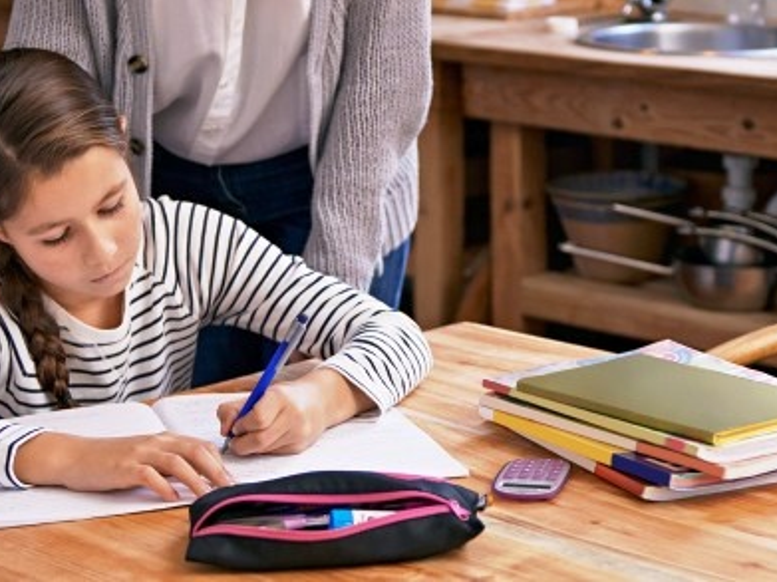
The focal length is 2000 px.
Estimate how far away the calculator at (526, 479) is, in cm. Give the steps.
Edge pixels: (493, 479), (568, 479)
True span: about 5.6 cm
Apparent span = 568 - 493 = 75 px
Distance from the camera = focal length * true span / apparent span = 2000 * 5.6 / 75 = 149.3 cm
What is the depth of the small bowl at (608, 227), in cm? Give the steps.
Edge pixels: (547, 190), (686, 190)
True span: about 22.8 cm
Apparent span = 686 - 547 = 139 px
Distance from the camera = focal length * true span / apparent span = 2000 * 22.8 / 139 = 328.1 cm
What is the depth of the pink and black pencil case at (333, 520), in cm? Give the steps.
Edge pixels: (190, 524), (484, 509)
True span: about 20.2 cm
Apparent span = sqrt((484 - 190)^2 + (524 - 509)^2) = 294 px
Distance from the camera = focal length * true span / apparent span = 2000 * 20.2 / 294 = 137.4 cm
